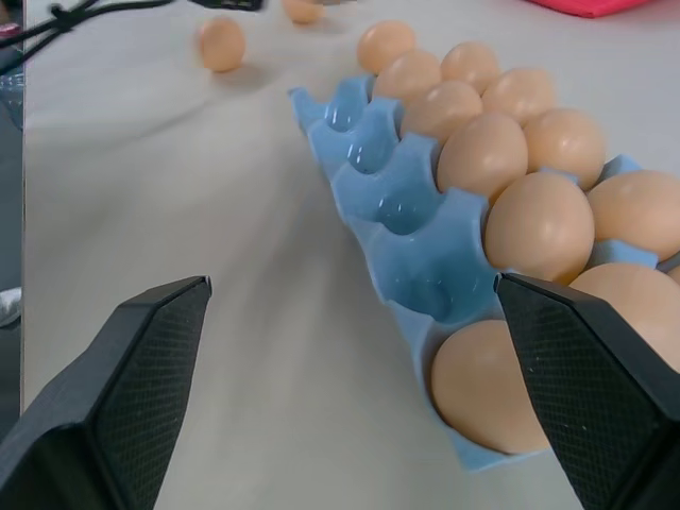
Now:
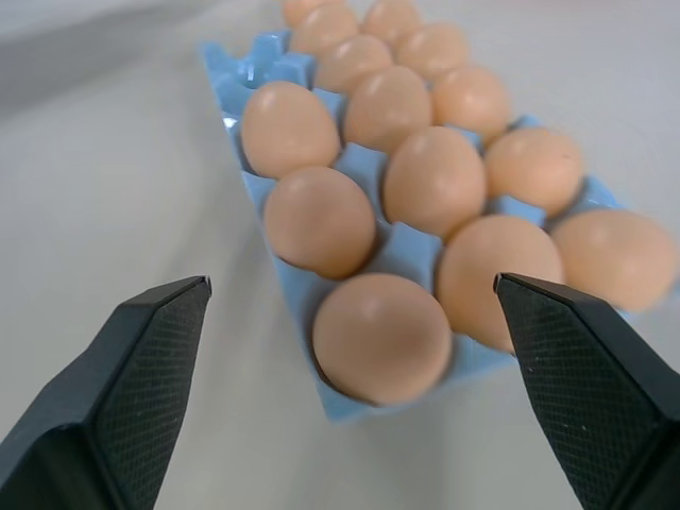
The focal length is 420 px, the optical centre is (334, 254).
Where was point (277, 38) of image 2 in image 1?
[361, 84]
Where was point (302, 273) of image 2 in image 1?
[419, 317]
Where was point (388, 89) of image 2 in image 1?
[485, 135]
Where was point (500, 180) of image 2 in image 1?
[607, 224]
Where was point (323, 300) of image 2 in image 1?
[440, 346]
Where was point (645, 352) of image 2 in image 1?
on the gripper
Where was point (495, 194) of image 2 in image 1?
[602, 240]
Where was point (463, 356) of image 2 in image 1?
hidden
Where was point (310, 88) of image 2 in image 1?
[398, 132]
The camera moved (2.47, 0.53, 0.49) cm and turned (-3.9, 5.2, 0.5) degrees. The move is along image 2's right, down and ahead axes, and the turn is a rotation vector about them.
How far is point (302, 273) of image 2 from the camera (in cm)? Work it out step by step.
Match in image 1: (419, 317)
Lens distortion: small
Without the rotation = (419, 317) rotated by (3.9, -5.2, -0.5) degrees = (380, 287)
Parallax in x = 380 − 302 = 78 px
Pixels from centre = 380 − 334 = 46 px
Depth = (focal length × move right − pixels from centre × move ahead) ÷ parallax = (420 × 2.47 − 46 × 0.49) ÷ 78 = (1037.4 − 22.54) ÷ 78 = 1014.86 ÷ 78 = 13.0 cm
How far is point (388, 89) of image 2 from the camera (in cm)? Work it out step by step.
Match in image 1: (485, 135)
Lens distortion: small
Without the rotation = (485, 135) rotated by (3.9, -5.2, -0.5) degrees = (445, 106)
Parallax in x = 445 − 388 = 57 px
Pixels from centre = 445 − 334 = 111 px
Depth = (focal length × move right − pixels from centre × move ahead) ÷ parallax = (420 × 2.47 − 111 × 0.49) ÷ 57 = (1037.4 − 54.39) ÷ 57 = 983.01 ÷ 57 = 17.2 cm
